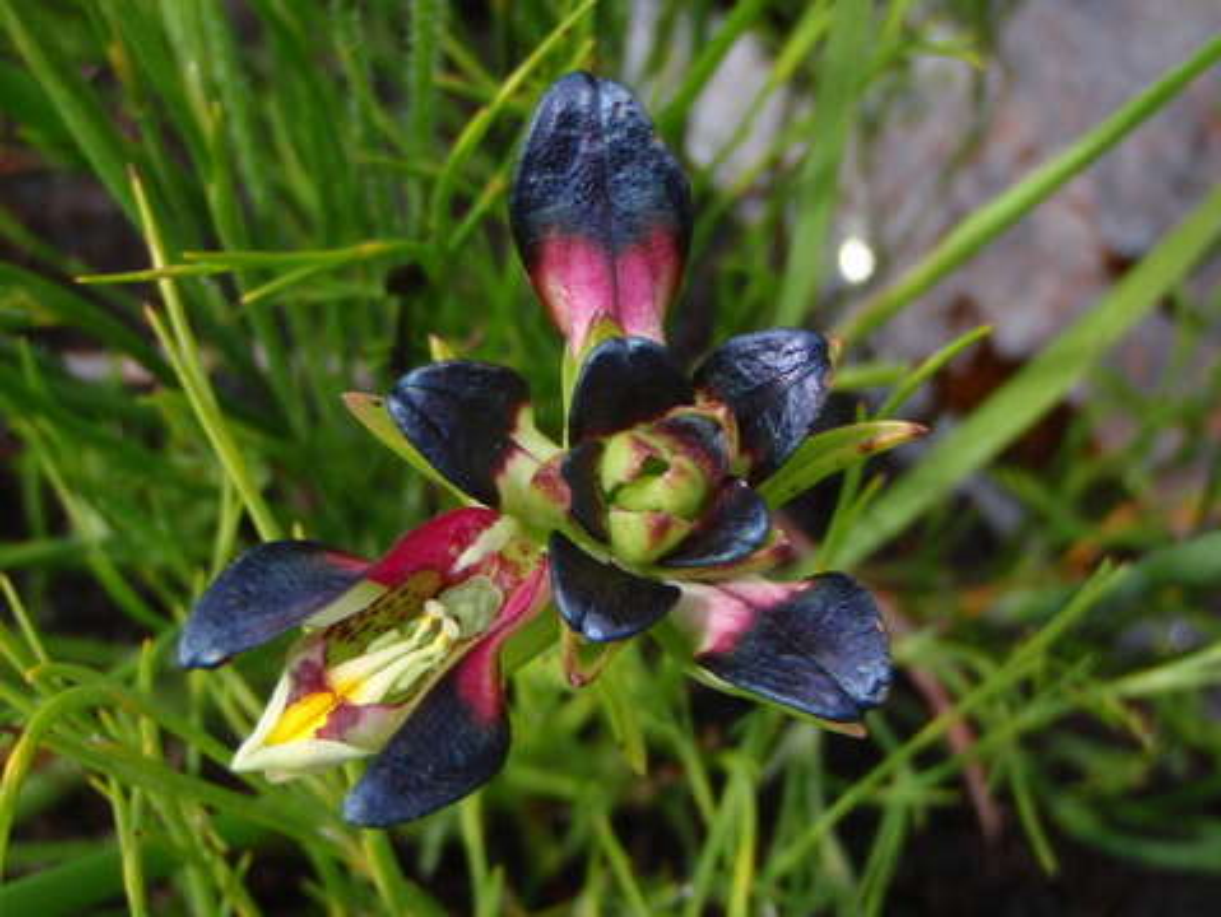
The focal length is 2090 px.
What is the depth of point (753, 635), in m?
0.16
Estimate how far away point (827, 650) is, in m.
0.15
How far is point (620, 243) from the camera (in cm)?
16.8
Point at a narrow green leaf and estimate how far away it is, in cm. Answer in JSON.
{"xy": [834, 454], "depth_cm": 16.4}
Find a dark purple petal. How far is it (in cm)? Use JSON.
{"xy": [600, 210], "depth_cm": 16.7}
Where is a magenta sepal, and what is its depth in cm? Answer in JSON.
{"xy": [312, 584], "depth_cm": 15.2}
